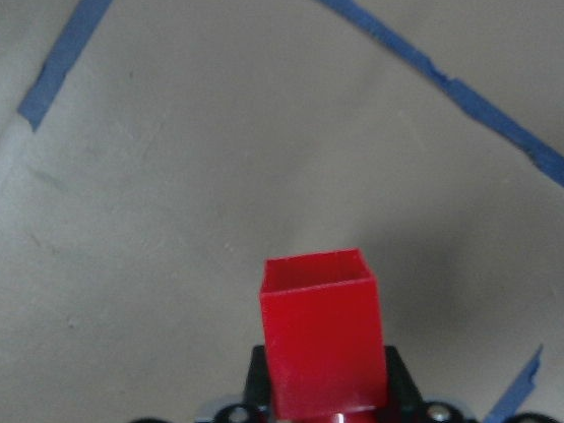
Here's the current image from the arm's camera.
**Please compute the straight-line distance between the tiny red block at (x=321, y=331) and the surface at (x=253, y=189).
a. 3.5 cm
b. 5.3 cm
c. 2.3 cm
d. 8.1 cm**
d.

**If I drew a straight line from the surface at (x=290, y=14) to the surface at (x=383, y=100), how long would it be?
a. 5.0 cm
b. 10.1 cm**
a.

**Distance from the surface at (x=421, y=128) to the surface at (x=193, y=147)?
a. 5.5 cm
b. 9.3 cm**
b.

